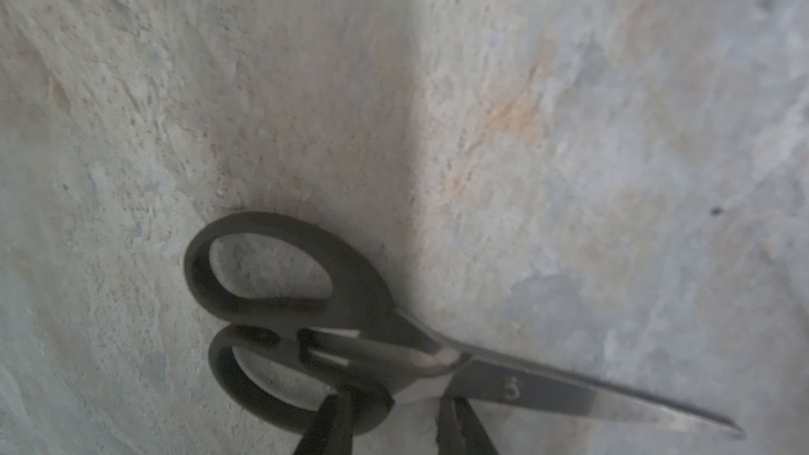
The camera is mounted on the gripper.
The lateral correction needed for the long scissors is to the left.
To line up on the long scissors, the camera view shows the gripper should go up.
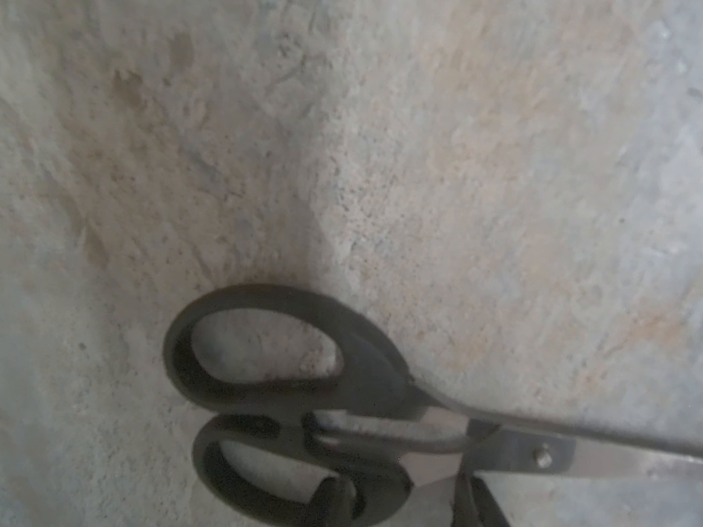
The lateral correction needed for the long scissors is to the left.
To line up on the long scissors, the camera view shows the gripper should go up.
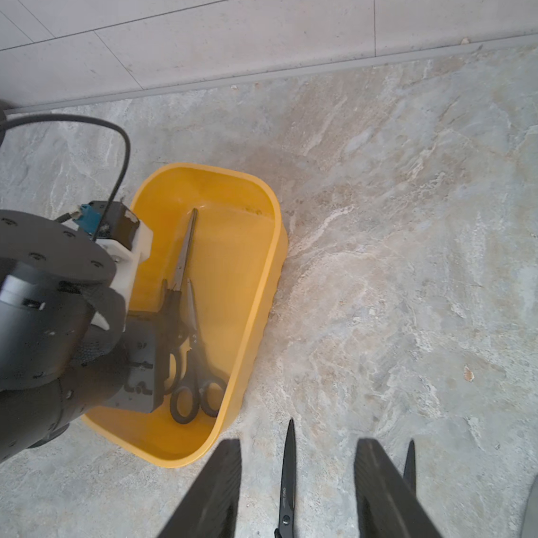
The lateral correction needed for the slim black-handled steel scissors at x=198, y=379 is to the left.
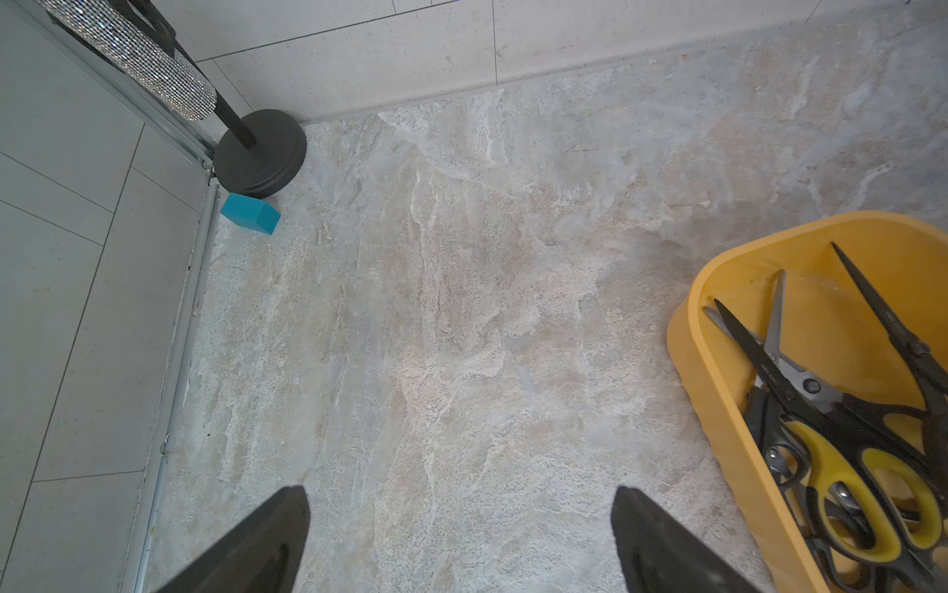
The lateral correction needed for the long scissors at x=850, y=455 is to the right.
